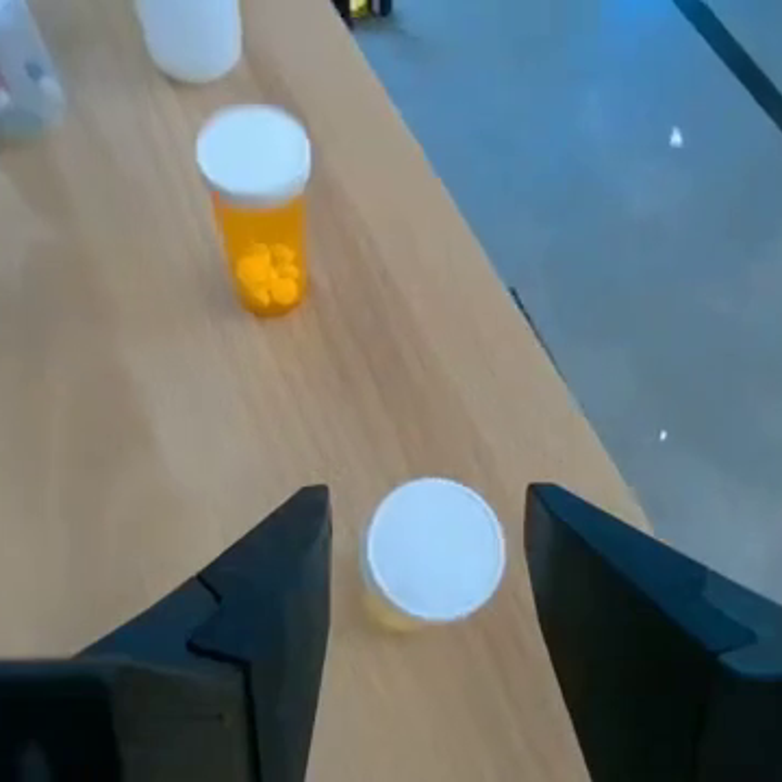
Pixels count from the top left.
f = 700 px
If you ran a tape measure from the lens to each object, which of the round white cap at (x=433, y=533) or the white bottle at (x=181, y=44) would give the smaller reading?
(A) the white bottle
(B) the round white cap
B
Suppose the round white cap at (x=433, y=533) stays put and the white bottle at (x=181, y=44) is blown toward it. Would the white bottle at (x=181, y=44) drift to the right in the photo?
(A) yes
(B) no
A
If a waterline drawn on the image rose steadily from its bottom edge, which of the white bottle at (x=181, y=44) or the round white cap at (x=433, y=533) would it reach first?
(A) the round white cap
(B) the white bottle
A
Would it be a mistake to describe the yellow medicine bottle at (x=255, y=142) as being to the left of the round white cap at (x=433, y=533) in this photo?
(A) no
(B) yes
A
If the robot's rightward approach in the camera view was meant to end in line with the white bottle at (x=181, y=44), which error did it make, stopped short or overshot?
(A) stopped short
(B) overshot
B
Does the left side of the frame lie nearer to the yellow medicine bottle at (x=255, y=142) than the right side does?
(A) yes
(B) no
A
